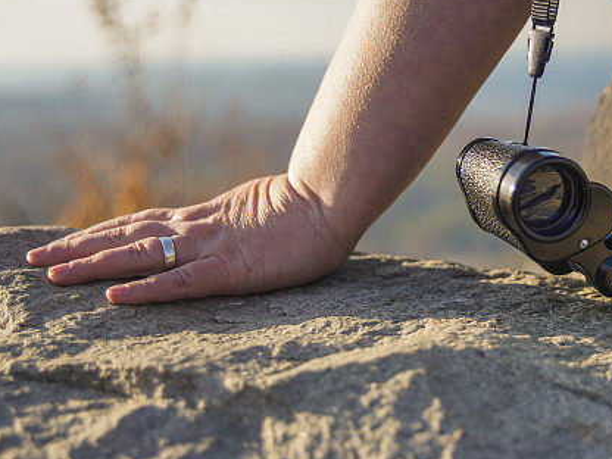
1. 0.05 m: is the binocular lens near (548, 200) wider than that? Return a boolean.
false
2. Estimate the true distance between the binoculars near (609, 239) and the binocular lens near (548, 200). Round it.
That's roughly 0.06 m.
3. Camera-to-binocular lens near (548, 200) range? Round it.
Maybe 0.55 m.
